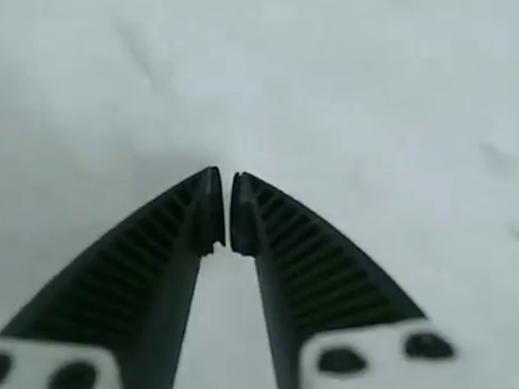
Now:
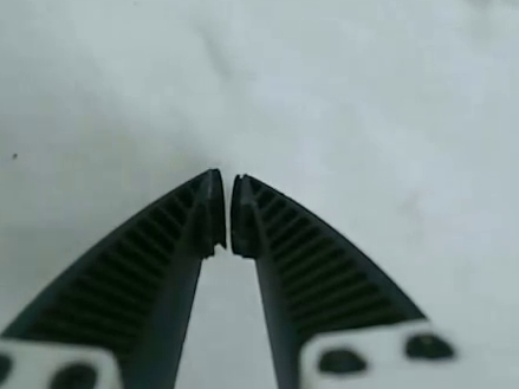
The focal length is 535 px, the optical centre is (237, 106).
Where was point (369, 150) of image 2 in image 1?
[299, 128]
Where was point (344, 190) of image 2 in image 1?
[282, 171]
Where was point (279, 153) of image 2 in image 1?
[210, 142]
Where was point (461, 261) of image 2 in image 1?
[414, 227]
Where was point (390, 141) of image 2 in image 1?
[319, 116]
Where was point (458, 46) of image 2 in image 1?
[371, 13]
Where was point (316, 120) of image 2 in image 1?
[240, 104]
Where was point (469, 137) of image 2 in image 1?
[399, 102]
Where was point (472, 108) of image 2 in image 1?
[396, 72]
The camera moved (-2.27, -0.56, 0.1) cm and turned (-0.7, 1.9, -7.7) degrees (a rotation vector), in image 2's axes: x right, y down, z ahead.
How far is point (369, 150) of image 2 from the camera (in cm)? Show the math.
In image 1: (299, 128)
Lens distortion: small
Without the rotation = (299, 128) rotated by (0.7, -1.9, 7.7) degrees = (278, 128)
Disparity in x = 278 - 369 = -91 px
Pixels from centre = 278 - 237 = 41 px
Depth = (focal length * move right - pixels from centre * move ahead) / disparity = (535 * (-2.27) - 41 * 0.1) / (-91) = (-1214.45 - 4.1) / (-91) = -1218.55 / (-91) = 13.4 cm
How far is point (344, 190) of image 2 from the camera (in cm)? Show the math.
In image 1: (282, 171)
Lens distortion: small
Without the rotation = (282, 171) rotated by (0.7, -1.9, 7.7) degrees = (256, 169)
Disparity in x = 256 - 344 = -88 px
Pixels from centre = 256 - 237 = 19 px
Depth = (focal length * move right - pixels from centre * move ahead) / disparity = (535 * (-2.27) - 19 * 0.1) / (-88) = (-1214.45 - 1.9) / (-88) = -1216.35 / (-88) = 13.8 cm
